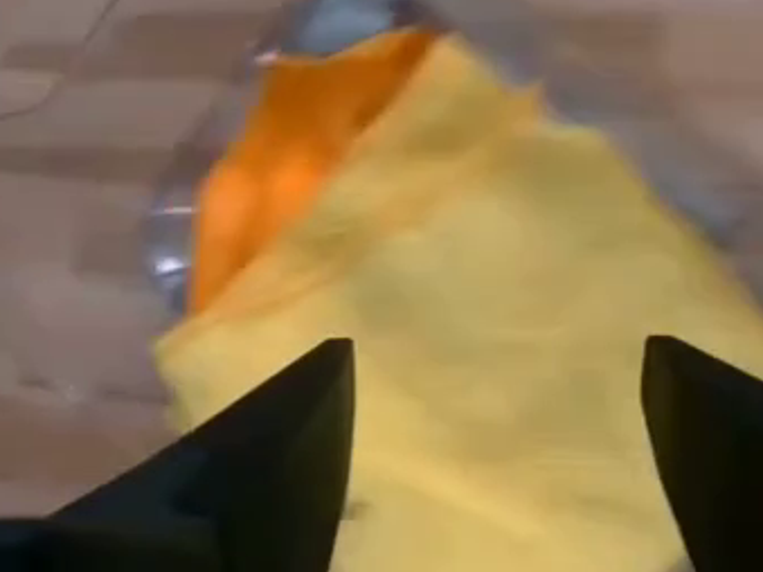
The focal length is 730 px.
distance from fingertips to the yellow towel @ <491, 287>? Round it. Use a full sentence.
The straight-line distance between the gripper tips and the yellow towel @ <491, 287> is 5 inches.

